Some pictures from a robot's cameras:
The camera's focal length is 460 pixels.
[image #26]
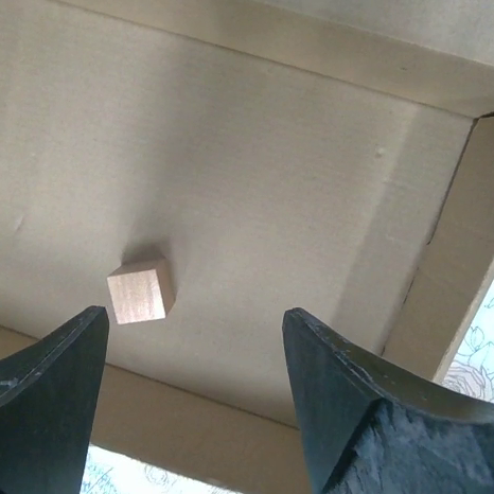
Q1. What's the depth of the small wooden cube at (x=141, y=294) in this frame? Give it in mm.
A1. Around 224 mm.

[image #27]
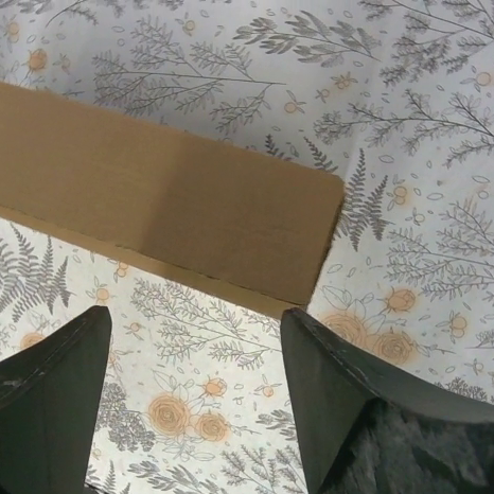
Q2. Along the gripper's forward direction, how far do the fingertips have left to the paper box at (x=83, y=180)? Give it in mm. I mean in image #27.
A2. Around 70 mm.

